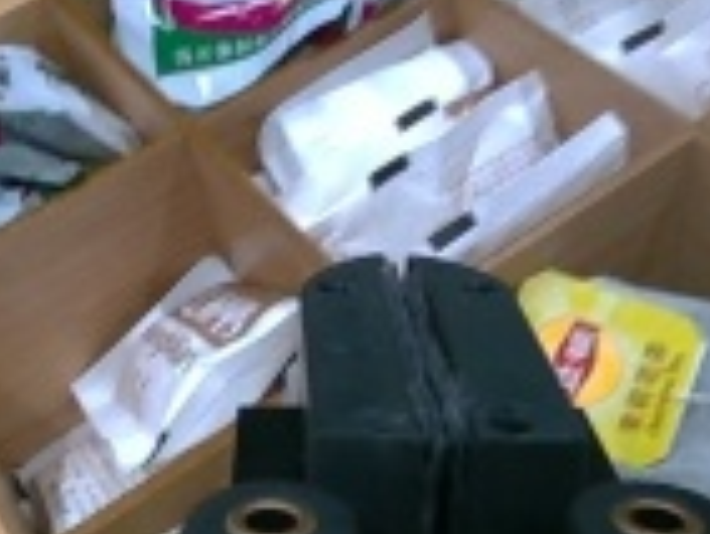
Operator: Is distance camera to pixel [193, 284] smaller than 500 millimetres? (yes/no)
Robot: Yes.
Operator: Is it the case that pixel [390, 516] lies farther from the camera than pixel [677, 168]? (yes/no)
Robot: No.
Operator: Give me the depth of pixel [571, 340].
Robot: Around 188 millimetres.
Operator: Is pixel [27, 324] further away from the camera than pixel [219, 420]? (yes/no)
Robot: Yes.
Operator: Distance between pixel [571, 340] and pixel [677, 168] please
Robot: Around 40 millimetres.
